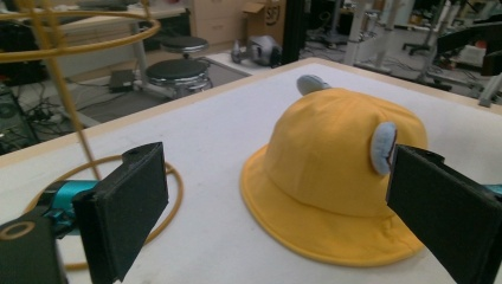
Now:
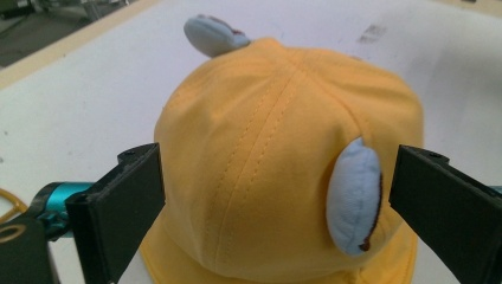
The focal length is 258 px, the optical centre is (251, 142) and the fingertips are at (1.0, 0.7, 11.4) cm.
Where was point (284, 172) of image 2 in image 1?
[351, 132]
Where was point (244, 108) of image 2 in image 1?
[332, 106]
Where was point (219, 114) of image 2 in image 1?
[320, 108]
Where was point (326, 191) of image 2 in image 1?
[371, 139]
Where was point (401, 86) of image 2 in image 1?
[409, 113]
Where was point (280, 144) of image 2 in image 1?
[349, 119]
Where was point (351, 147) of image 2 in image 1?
[382, 123]
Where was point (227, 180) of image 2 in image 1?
[324, 131]
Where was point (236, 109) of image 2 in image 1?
[328, 106]
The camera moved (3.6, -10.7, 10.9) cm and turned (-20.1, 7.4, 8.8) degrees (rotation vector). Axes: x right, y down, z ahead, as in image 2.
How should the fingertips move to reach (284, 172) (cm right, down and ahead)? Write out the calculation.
In image 1: (351, 132)
Lens distortion: small
With the camera's turn undone = (351, 132) rotated by (20.1, -7.4, -8.8) degrees = (311, 25)
Shift in y = 25 - 172 = -147 px
Pixels from centre = 25 - 142 = -117 px
Depth = (focal length × move down - pixels from centre × move ahead) / shift = (258 × (-10.7) - (-117) × 10.9) / (-147) = (-2760.6 - (-1275.3)) / (-147) = -1485.3 / (-147) = 10.1 cm
Right of the camera = (x - centre x) × depth / focal length = (284 - 251) × 10.1 / 258 = 1.3 cm
Down from the camera = (y - centre y) × depth / focal length = (172 - 142) × 10.1 / 258 = 1.2 cm
Offset = (right, down, depth) - fingertips = (1.3, 1.2, 10.1) - (1.0, 0.7, 11.4) = (0.3, 0.5, -1.3) cm
If I closed now, would that point be between the fingertips? yes
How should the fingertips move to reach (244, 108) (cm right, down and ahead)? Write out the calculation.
In image 1: (332, 106)
Lens distortion: small
With the camera's turn undone = (332, 106) rotated by (20.1, -7.4, -8.8) degrees = (290, -3)
Shift in y = -3 - 108 = -111 px
Pixels from centre = -3 - 142 = -145 px
Depth = (focal length × move down - pixels from centre × move ahead) / shift = (258 × (-10.7) - (-145) × 10.9) / (-111) = (-2760.6 - (-1580.5)) / (-111) = -1180.1 / (-111) = 10.6 cm
Right of the camera = (x - centre x) × depth / focal length = (244 - 251) × 10.6 / 258 = -0.3 cm
Down from the camera = (y - centre y) × depth / focal length = (108 - 142) × 10.6 / 258 = -1.4 cm
Offset = (right, down, depth) - fingertips = (-0.3, -1.4, 10.6) - (1.0, 0.7, 11.4) = (-1.3, -2.1, -0.8) cm
If I closed now, would that point be between the fingertips? no
